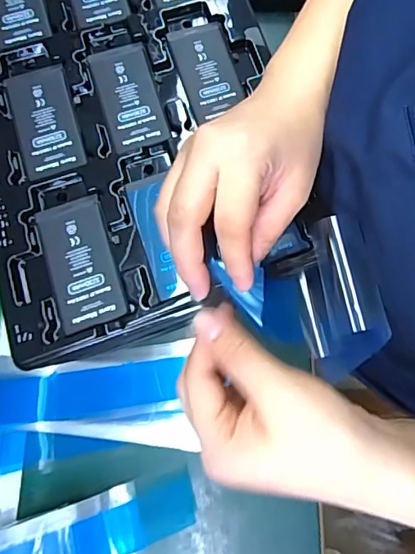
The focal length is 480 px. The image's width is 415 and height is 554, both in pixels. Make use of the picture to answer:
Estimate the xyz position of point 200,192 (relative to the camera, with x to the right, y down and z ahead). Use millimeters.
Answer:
(-3, -47, 247)

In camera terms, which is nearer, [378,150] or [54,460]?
[378,150]

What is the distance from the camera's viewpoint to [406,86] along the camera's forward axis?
0.197 meters

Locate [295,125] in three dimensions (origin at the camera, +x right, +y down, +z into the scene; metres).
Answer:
(0.049, -0.086, 0.251)

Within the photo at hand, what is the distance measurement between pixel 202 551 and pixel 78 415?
0.178m

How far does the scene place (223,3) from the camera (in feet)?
1.125

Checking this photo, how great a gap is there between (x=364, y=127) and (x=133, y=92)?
19.4cm

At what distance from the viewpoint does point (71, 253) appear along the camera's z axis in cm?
34.1

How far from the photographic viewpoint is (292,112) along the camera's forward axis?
25.0 centimetres

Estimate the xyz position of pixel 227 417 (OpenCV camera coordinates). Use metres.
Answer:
(0.012, 0.065, 0.265)

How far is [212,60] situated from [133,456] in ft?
1.310

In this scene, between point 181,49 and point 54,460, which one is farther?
point 54,460

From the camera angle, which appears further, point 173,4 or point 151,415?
point 151,415

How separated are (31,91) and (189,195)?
7.38 inches

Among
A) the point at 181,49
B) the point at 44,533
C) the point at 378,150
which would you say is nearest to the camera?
the point at 378,150

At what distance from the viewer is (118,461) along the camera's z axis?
21.70 inches

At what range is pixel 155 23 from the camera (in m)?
0.348

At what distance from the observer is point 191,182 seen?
24.6 cm

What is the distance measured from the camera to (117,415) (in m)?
0.550

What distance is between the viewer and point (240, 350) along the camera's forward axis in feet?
0.855

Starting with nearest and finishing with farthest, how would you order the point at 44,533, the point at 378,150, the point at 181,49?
the point at 378,150
the point at 181,49
the point at 44,533

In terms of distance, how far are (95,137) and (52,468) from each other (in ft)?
1.178

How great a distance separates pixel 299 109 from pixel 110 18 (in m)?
0.196
